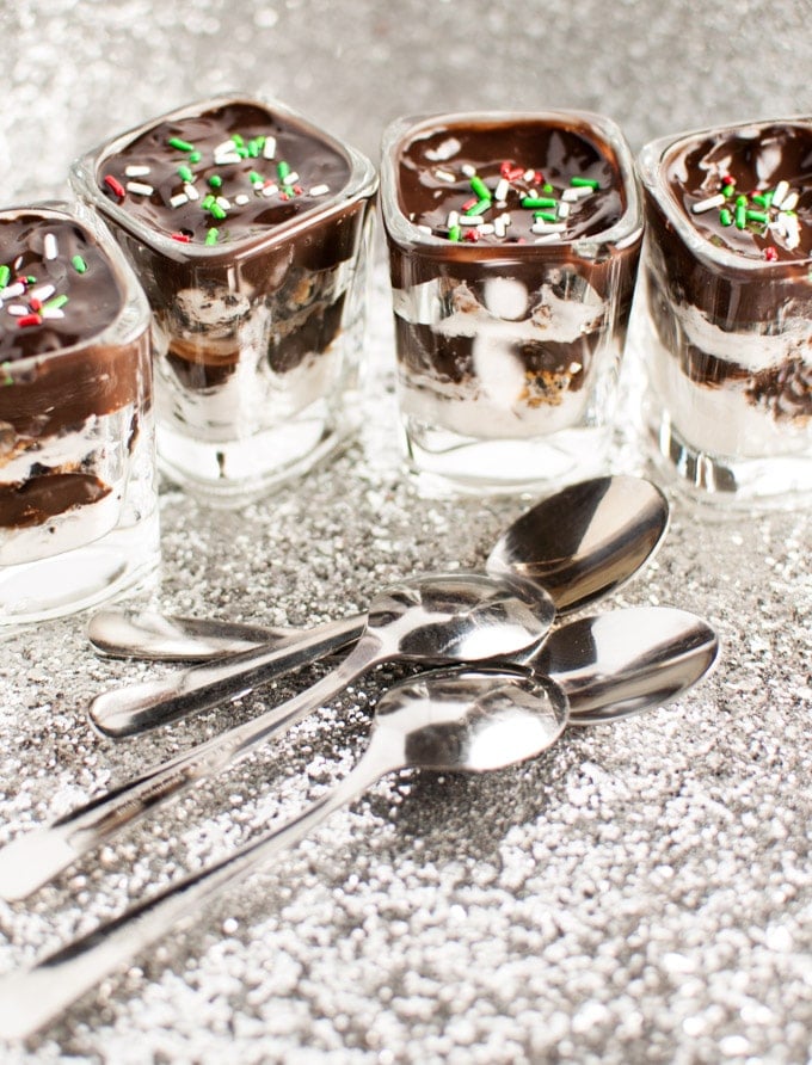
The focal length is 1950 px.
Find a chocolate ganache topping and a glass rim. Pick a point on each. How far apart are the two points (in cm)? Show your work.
Chocolate ganache topping: at (223, 174), depth ≈ 36.9 cm
Glass rim: at (239, 245), depth ≈ 34.5 cm
Difference in the image plane ≈ 1.8 cm
Depth difference = 36.9 - 34.5 = 2.4 cm
Total distance = √(difference in the image plane² + depth difference²) = √(1.8² + 2.4²) = 3.0 cm
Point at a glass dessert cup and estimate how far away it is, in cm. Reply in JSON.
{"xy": [244, 285], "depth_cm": 35.0}
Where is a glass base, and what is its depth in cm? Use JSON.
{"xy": [502, 459], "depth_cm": 37.9}
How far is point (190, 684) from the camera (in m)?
0.337
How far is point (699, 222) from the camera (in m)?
0.359
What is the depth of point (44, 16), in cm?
44.7
